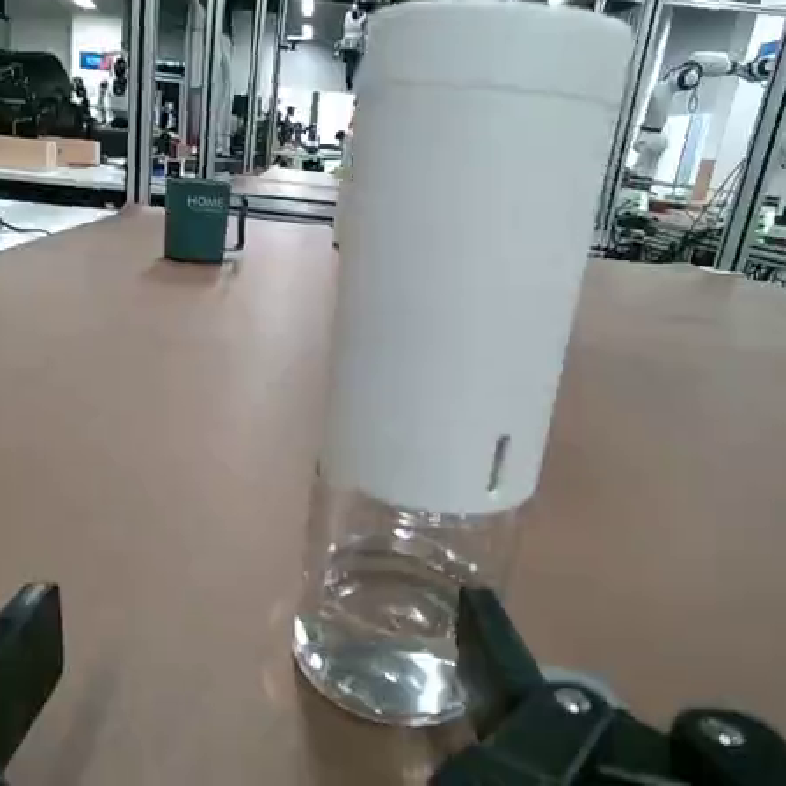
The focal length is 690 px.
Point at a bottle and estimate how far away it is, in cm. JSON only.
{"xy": [482, 139], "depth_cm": 14.7}
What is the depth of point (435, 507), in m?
0.178
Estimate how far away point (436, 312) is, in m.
0.162
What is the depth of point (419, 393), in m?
0.170
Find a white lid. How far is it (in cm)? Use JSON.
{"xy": [459, 43], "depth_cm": 14.1}
